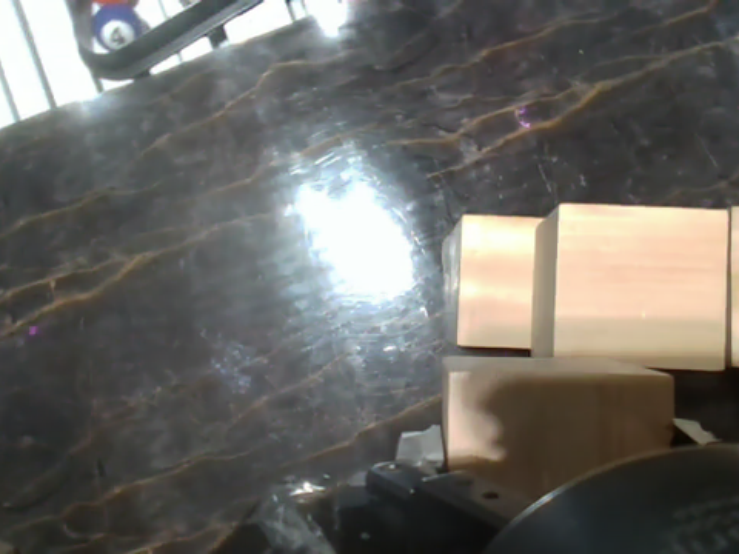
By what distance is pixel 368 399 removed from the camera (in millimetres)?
363

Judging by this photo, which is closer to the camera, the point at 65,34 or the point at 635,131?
the point at 635,131

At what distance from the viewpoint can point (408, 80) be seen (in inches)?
14.55

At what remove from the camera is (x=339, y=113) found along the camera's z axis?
1.218 ft

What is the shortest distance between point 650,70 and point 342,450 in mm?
257

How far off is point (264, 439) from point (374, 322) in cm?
8.3

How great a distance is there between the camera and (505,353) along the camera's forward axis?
0.321m

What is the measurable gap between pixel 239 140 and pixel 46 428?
178 mm

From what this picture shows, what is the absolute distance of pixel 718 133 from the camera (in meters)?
0.356

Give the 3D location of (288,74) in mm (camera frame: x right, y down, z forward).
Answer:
(-42, -107, 374)

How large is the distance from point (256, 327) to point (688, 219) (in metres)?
0.219

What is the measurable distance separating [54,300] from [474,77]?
0.815ft

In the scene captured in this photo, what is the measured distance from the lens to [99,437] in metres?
0.371

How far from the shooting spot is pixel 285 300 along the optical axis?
0.368 meters

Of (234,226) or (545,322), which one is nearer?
(545,322)

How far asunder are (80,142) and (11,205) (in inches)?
1.91

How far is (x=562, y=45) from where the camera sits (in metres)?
0.364

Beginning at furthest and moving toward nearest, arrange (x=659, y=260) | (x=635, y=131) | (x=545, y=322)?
(x=635, y=131)
(x=545, y=322)
(x=659, y=260)

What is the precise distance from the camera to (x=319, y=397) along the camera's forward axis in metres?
0.365

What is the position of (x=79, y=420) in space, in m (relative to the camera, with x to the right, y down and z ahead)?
(-0.149, 0.074, 0.372)

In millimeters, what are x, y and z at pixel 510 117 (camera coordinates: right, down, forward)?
(74, -84, 365)

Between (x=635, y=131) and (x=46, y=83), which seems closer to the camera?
(x=635, y=131)

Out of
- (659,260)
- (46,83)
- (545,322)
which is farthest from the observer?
(46,83)
